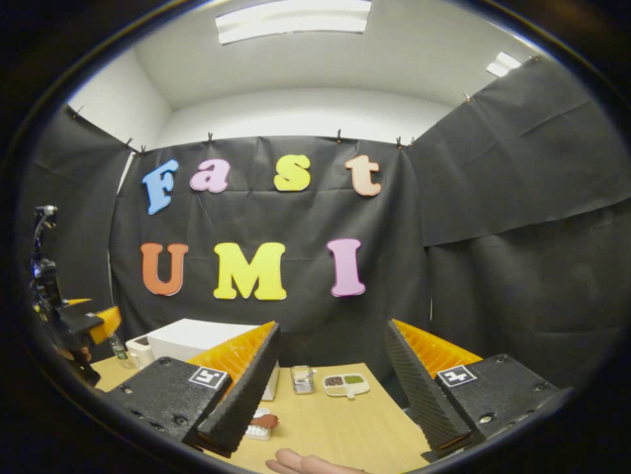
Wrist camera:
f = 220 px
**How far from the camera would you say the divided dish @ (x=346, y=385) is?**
59.0 centimeters from the camera.

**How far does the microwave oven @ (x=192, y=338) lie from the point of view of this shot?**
That's 57.6 centimeters.

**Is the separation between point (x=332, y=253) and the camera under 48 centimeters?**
No

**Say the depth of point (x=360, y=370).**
72.8 centimeters from the camera.

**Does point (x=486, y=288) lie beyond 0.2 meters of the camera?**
Yes

